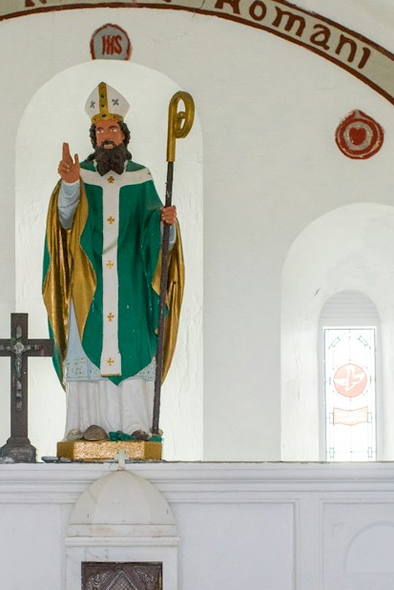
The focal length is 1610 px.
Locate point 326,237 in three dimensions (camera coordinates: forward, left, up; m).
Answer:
(9.72, -0.78, 0.34)

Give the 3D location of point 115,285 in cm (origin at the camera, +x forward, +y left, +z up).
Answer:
(728, 37, 4)

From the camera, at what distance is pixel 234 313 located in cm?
938

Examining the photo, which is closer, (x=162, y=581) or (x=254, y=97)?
(x=162, y=581)

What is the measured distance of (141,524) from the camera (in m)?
6.32

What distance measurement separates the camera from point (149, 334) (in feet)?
23.8

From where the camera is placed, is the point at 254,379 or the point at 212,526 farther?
the point at 254,379

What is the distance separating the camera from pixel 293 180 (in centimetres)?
943

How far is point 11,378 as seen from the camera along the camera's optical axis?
702 cm

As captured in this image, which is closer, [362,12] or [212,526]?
[212,526]

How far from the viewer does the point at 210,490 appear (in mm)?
6552

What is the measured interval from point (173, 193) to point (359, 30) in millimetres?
1445

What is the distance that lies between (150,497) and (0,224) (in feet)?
11.0

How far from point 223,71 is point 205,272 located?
1184 millimetres

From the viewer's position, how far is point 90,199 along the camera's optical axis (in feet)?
24.0

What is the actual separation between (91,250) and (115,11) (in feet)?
8.57

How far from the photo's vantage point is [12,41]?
9.40 meters

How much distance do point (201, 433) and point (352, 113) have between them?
2063 millimetres

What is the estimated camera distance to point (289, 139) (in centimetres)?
944

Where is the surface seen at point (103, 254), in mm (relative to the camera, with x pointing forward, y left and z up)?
(7298, 426, 187)

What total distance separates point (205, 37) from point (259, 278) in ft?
4.78
